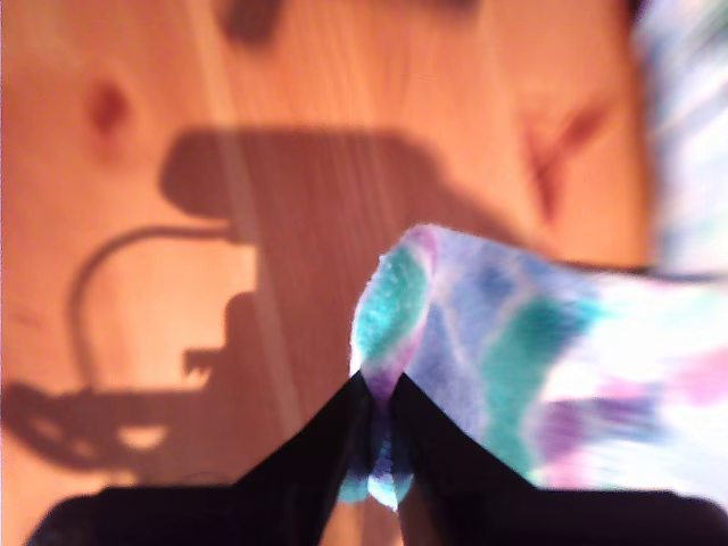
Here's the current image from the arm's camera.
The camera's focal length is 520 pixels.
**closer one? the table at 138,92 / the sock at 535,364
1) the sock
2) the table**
1

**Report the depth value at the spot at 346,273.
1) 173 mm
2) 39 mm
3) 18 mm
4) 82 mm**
1

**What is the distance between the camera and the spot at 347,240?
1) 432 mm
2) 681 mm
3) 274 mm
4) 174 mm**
4

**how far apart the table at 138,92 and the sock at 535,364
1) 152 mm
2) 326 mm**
1

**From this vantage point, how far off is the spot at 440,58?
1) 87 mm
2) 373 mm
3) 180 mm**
3

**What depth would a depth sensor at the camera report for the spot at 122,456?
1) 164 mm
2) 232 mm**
1

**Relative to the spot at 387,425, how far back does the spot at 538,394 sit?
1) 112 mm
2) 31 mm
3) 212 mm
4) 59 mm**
2

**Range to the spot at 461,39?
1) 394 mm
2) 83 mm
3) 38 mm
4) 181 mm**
4

